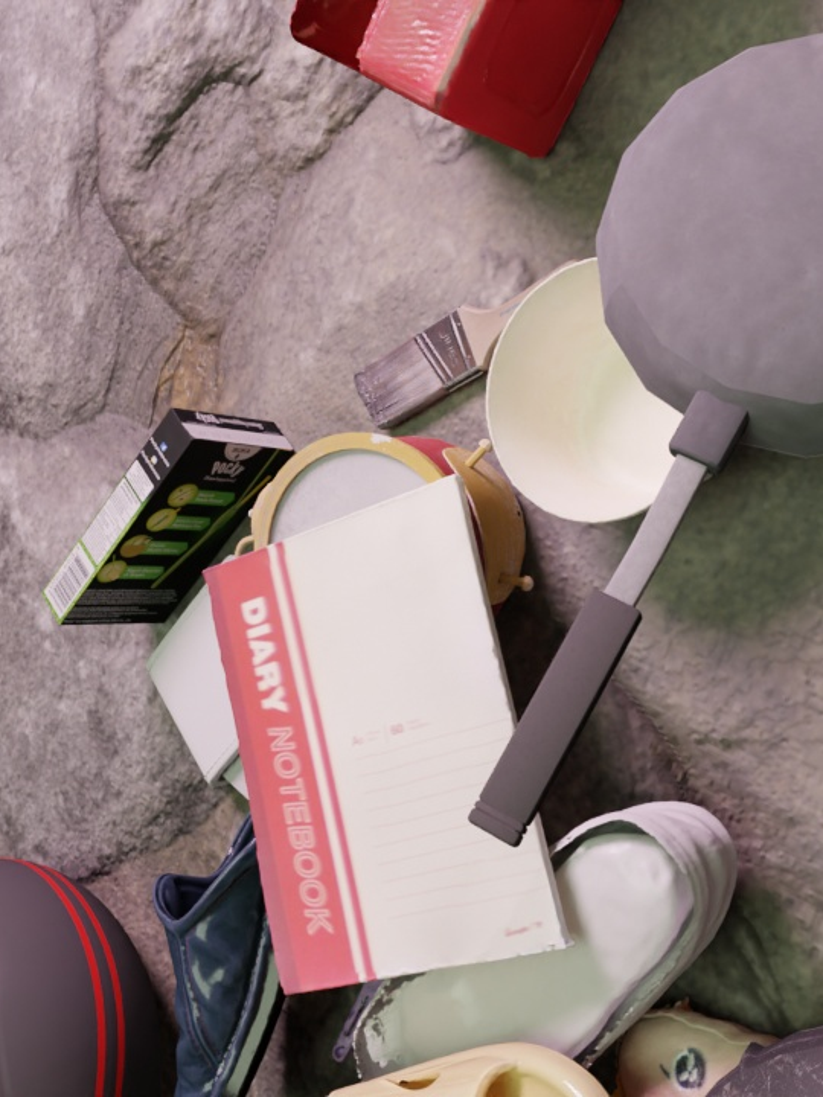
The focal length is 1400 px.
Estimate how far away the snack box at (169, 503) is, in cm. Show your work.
Endpoints: (241, 417), (91, 624)
Physical span ≈ 14.6 cm
Span in the image = √((241 − 91)² + (624 − 417)²) = 256 px
Distance = focal length × physical span / span in the image = 1400 × 14.6 / 256 = 79.8 cm
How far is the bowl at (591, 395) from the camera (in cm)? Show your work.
Endpoints: (522, 300), (641, 513)
Physical span ≈ 10.9 cm
Span in the image = √((641 − 522)² + (513 − 300)²) = 244 px
Distance = focal length × physical span / span in the image = 1400 × 10.9 / 244 = 62.5 cm
